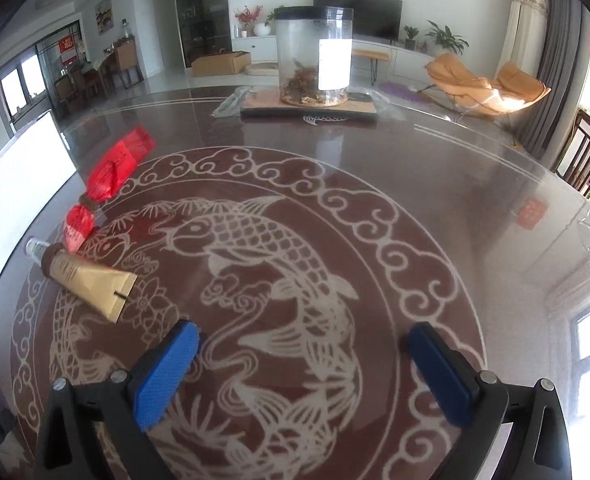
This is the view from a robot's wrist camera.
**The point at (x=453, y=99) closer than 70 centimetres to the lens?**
No

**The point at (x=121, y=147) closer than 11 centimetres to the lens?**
No

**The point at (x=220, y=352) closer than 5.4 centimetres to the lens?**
No

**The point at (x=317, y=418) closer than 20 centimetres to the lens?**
Yes

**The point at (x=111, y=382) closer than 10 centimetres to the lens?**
Yes

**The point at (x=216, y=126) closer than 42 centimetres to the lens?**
Yes

